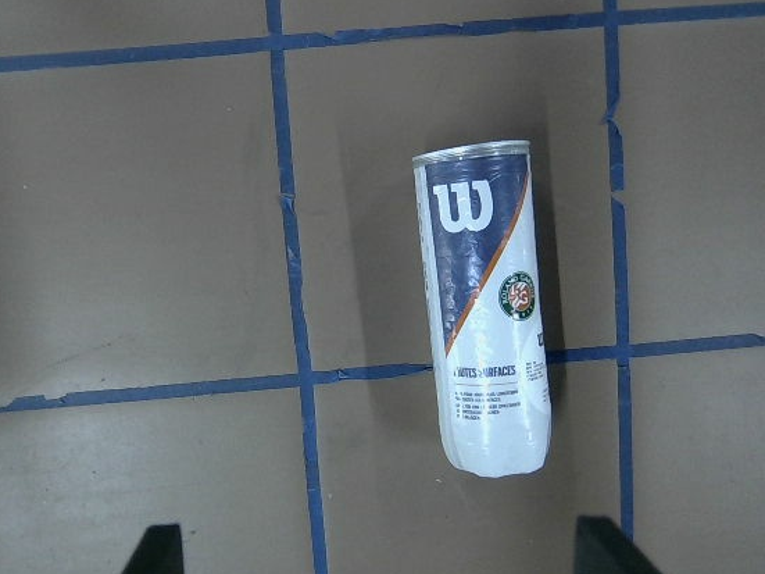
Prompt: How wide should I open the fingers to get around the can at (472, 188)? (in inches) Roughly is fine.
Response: 3 in.

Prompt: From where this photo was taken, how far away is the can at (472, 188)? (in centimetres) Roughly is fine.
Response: 40 cm.

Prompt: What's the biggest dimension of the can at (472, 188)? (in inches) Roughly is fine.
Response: 8 in.

